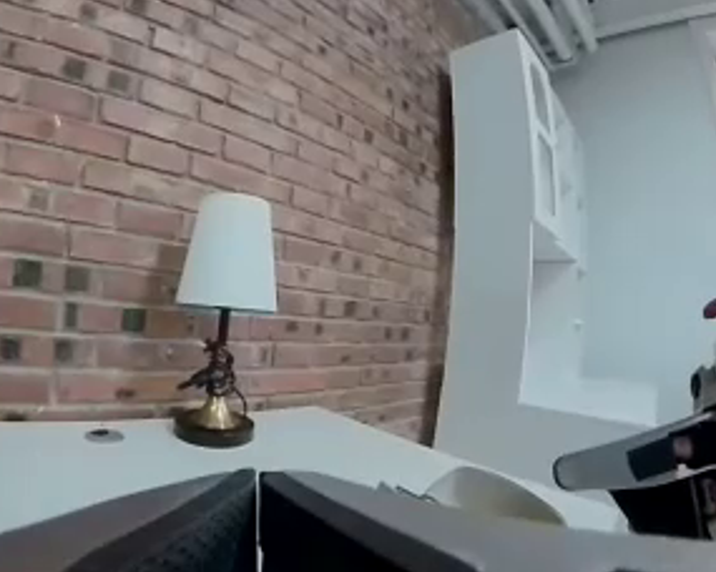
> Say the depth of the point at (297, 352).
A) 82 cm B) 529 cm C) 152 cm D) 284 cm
A
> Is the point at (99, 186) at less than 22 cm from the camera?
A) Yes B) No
B
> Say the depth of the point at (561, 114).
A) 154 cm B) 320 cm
A
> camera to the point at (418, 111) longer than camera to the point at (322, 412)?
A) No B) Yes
B
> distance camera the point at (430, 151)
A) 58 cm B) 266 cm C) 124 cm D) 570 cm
C
